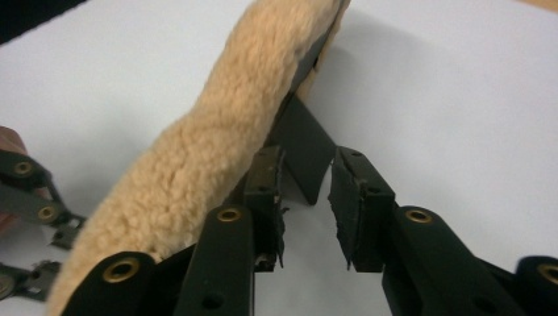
Question: Not the pixel distance, the real one: how far is pixel 212,59 from pixel 461,112 in millimetres? Just the number.
Answer: 230

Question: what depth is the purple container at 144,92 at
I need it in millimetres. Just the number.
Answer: Not in frame

